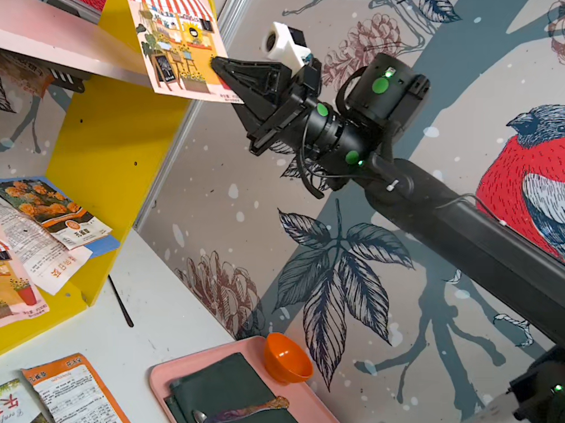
point column 129, row 378 range from camera ... 562 millimetres
point column 532, row 163 depth from viewpoint ... 729 millimetres
less depth (point column 240, row 377 vs point column 292, row 219) ... point column 240, row 377
farthest of point column 207, row 127 and point column 335, row 124 ... point column 207, row 127
estimated depth of point column 220, row 328 ... 846 millimetres
direct distance point column 220, row 328–point column 207, row 127 ... 471 millimetres
